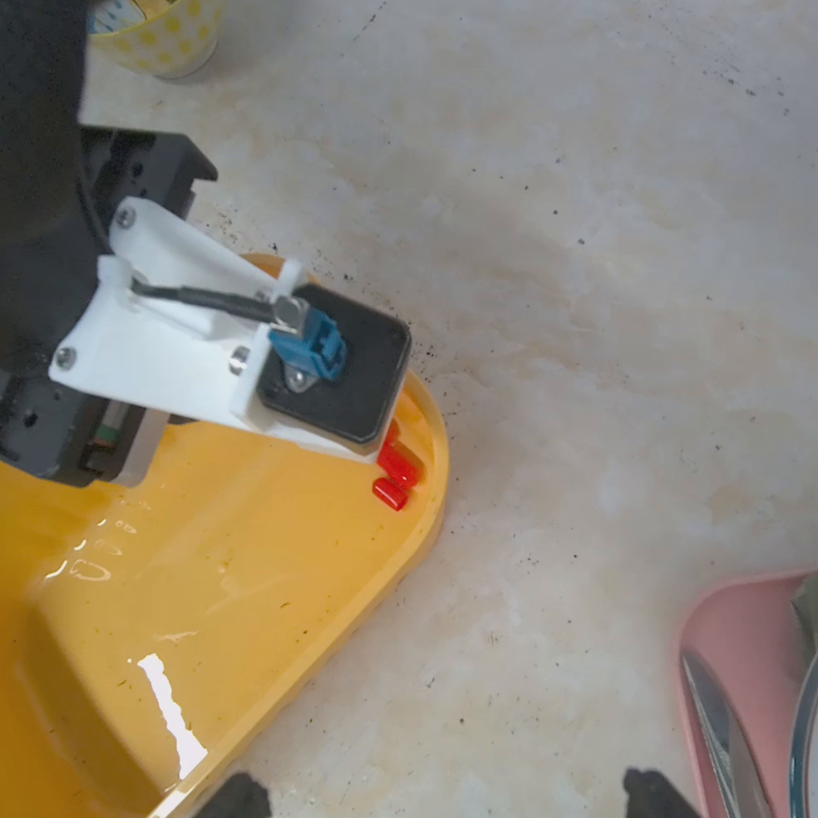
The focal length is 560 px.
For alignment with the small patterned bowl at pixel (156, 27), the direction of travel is left.
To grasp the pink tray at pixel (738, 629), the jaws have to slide right.
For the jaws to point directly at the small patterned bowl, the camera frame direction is up.
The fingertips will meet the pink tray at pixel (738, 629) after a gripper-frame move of 122 mm right, 77 mm down and 122 mm forward.
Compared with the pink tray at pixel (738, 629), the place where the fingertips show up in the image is lower.
